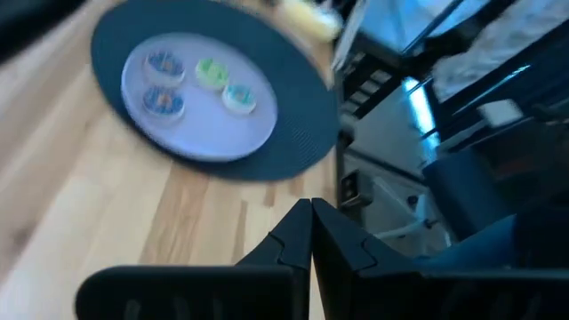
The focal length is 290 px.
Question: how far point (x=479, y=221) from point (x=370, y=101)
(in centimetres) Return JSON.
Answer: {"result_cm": 80.9}

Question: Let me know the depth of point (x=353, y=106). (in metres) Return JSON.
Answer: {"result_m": 0.842}

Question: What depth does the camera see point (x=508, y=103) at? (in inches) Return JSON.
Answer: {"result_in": 49.2}

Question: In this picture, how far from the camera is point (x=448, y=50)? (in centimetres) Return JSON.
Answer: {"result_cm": 69.7}

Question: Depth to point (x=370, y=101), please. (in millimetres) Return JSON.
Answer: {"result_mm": 829}

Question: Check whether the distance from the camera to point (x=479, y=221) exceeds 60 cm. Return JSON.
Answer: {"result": true}

